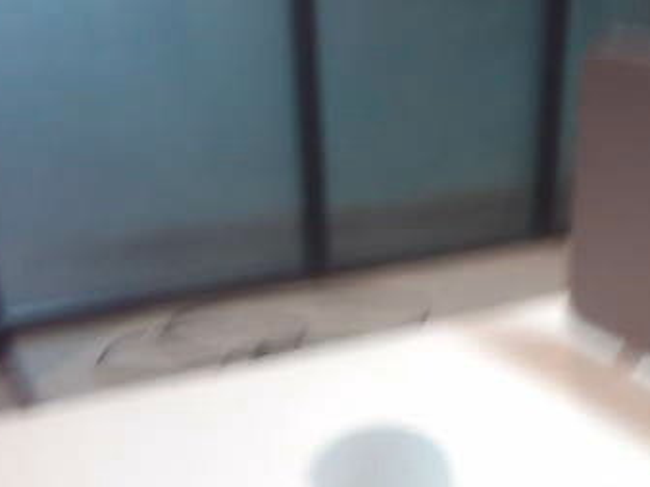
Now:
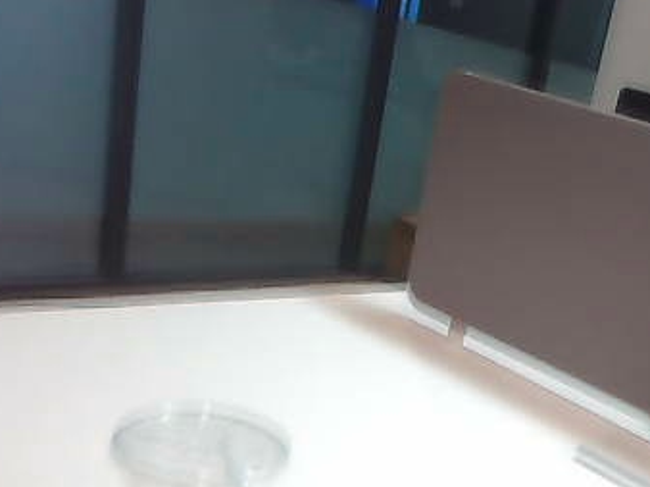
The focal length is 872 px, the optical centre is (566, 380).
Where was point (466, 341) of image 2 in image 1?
[637, 374]
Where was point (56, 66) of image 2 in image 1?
[242, 64]
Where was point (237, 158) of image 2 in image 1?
[423, 134]
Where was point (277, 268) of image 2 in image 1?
[472, 241]
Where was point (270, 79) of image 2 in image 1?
[448, 47]
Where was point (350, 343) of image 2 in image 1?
[495, 388]
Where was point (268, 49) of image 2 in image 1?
[444, 14]
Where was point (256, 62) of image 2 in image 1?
[434, 31]
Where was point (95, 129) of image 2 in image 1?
[285, 123]
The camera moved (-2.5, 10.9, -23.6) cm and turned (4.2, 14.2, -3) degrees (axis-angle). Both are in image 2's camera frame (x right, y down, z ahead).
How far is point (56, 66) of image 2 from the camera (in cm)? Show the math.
Match in image 1: (242, 64)
Lens distortion: small
Corrected for the turn = (242, 64) rotated by (-4.2, -14.2, 3) degrees = (-4, 74)
Parallax in x = -4 - 56 = -60 px
Pixels from centre = -4 - 566 = -570 px
Depth = (focal length * move right - pixels from centre * move ahead) / parallax = (872 * (-2.5) - (-570) * (-23.6)) / (-60) = (-2180 - 13452) / (-60) = -15632 / (-60) = 260.5 cm
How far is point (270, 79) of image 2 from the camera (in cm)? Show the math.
Match in image 1: (448, 47)
Lens distortion: small
Corrected for the turn = (448, 47) rotated by (-4.2, -14.2, 3) degrees = (239, 88)
Parallax in x = 239 - 270 = -31 px
Pixels from centre = 239 - 566 = -327 px
Depth = (focal length * move right - pixels from centre * move ahead) / parallax = (872 * (-2.5) - (-327) * (-23.6)) / (-31) = (-2180 - 7717.2) / (-31) = -9897.2 / (-31) = 319.3 cm
